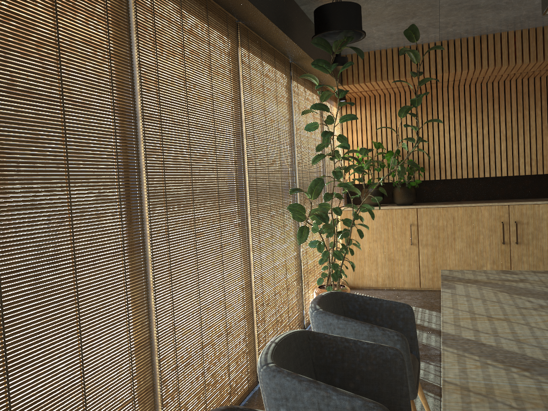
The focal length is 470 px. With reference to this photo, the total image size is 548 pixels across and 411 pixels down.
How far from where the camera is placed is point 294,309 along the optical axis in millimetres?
5082

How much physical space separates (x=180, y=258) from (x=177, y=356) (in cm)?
58

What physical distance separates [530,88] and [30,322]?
24.1ft

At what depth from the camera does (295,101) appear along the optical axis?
5.39m

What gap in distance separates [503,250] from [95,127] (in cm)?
615

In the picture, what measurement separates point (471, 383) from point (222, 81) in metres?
2.66

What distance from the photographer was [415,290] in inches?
280

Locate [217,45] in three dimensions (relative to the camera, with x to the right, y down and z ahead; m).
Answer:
(-0.42, -1.18, 3.51)

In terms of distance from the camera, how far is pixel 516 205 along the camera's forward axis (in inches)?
261

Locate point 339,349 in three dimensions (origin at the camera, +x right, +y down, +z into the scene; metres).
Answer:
(0.35, 0.76, 2.51)

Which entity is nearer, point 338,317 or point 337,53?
point 338,317

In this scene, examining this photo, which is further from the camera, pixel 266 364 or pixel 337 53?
pixel 337 53

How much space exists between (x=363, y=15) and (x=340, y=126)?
2.76 m

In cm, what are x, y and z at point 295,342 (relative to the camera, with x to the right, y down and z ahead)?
(11, 71, 246)

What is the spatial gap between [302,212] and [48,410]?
3302 millimetres

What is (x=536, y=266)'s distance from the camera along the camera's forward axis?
6.59 meters

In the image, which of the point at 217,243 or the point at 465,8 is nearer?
the point at 217,243

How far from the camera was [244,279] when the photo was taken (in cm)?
384

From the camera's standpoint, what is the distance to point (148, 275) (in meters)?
2.63

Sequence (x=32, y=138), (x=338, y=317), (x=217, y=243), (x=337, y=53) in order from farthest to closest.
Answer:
(x=337, y=53)
(x=217, y=243)
(x=338, y=317)
(x=32, y=138)

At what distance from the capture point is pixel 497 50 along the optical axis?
20.1 feet

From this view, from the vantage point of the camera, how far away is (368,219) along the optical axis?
7.32 meters

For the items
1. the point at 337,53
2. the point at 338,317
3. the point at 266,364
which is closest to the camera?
the point at 266,364
